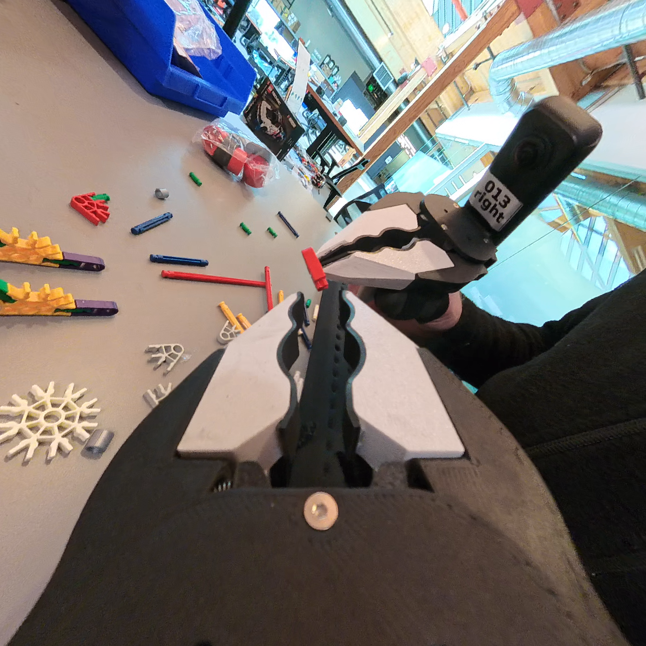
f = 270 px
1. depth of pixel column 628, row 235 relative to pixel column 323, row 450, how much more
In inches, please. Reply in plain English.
Approximately 108.5 in.
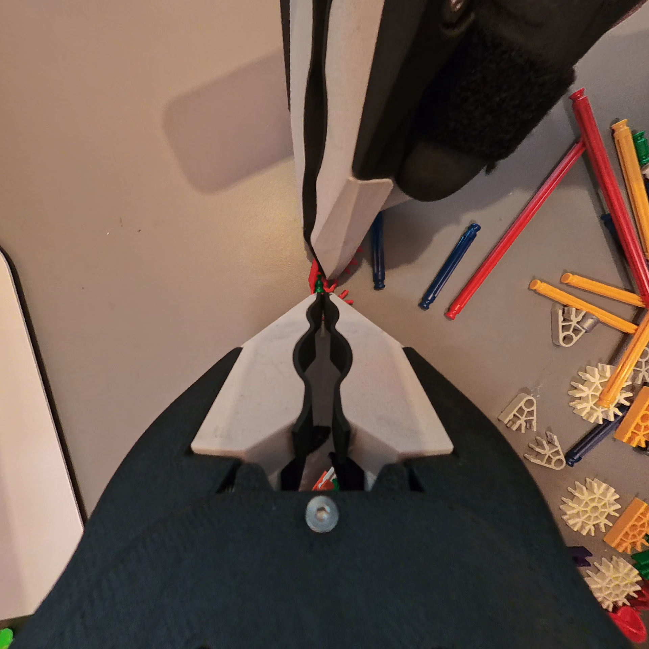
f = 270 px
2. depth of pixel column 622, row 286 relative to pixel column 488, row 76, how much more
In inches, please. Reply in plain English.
Approximately 4.2 in.
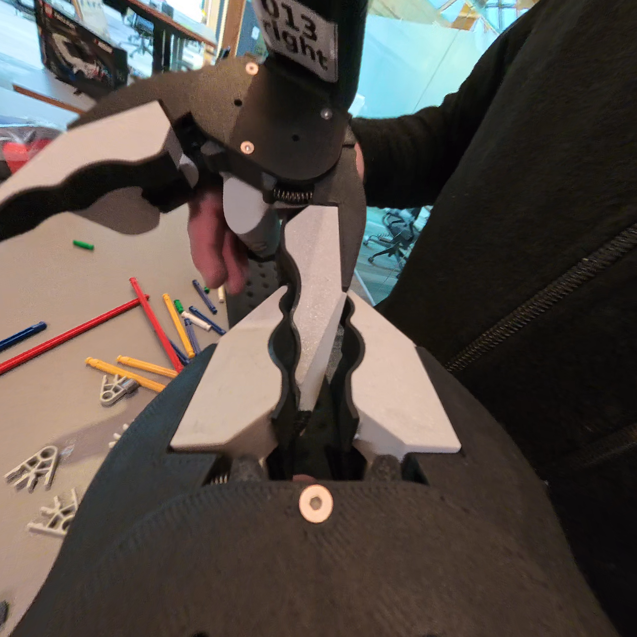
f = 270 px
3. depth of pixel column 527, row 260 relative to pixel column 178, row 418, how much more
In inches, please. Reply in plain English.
Approximately 3.6 in.
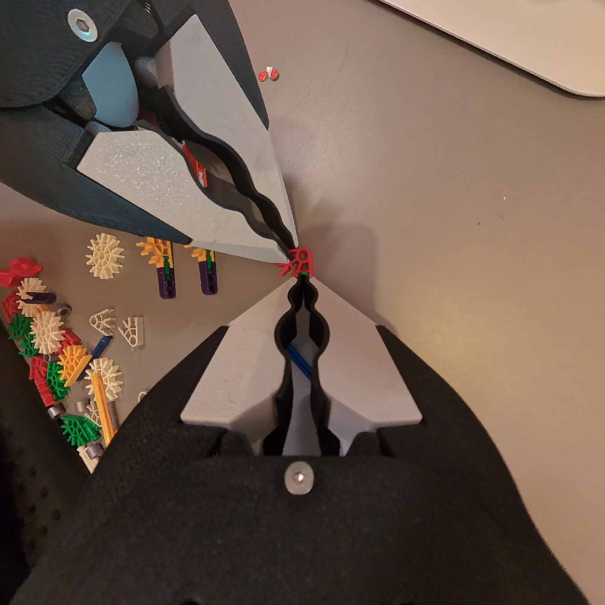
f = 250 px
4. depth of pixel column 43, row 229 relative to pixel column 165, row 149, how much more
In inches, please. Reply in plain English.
Approximately 6.1 in.
